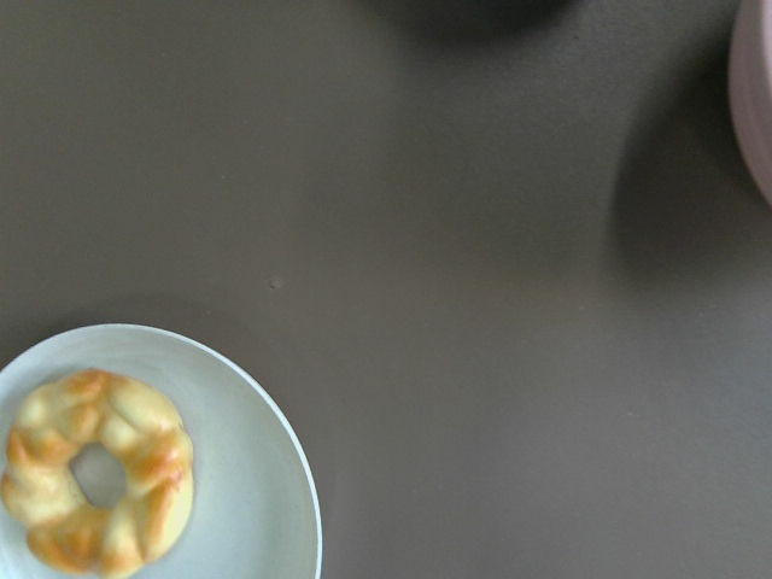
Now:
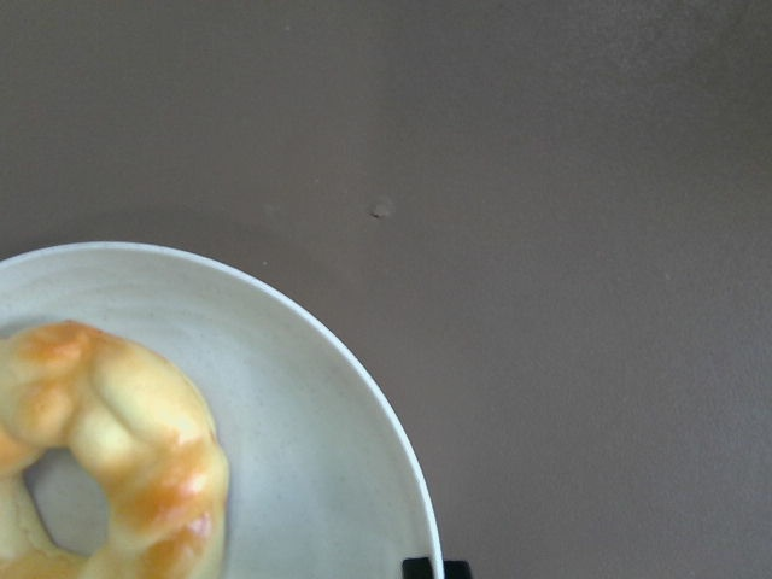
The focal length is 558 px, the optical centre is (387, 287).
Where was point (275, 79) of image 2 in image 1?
[194, 184]
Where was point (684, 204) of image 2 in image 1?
[411, 268]
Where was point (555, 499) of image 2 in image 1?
[344, 426]
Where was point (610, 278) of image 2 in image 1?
[374, 305]
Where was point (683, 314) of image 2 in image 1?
[410, 326]
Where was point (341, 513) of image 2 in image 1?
[225, 432]
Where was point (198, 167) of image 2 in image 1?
[147, 232]
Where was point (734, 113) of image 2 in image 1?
[436, 221]
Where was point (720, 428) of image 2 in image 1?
[428, 387]
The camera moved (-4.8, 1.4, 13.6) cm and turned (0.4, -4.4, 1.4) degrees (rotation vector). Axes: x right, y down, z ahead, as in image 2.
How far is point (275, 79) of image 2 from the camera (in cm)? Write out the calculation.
Match in image 1: (194, 184)
Lens distortion: small
Without the rotation = (194, 184) rotated by (-0.4, 4.4, -1.4) degrees = (239, 194)
Disparity in y = 194 - 79 = 115 px
Pixels from centre = 194 - 287 = -93 px
Depth = (focal length × move down - pixels from centre × move ahead) / disparity = (558 × 1.4 - (-93) × 13.6) / 115 = (781.2 - (-1264.8)) / 115 = 2046 / 115 = 17.8 cm
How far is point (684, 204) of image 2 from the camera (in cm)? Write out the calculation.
Match in image 1: (411, 268)
Lens distortion: small
Without the rotation = (411, 268) rotated by (-0.4, 4.4, -1.4) degrees = (454, 271)
Disparity in x = 454 - 684 = -230 px
Pixels from centre = 454 - 387 = 67 px
Depth = (focal length × move right - pixels from centre × move ahead) / disparity = (558 × (-4.8) - 67 × 13.6) / (-230) = (-2678.4 - 911.2) / (-230) = -3589.6 / (-230) = 15.6 cm
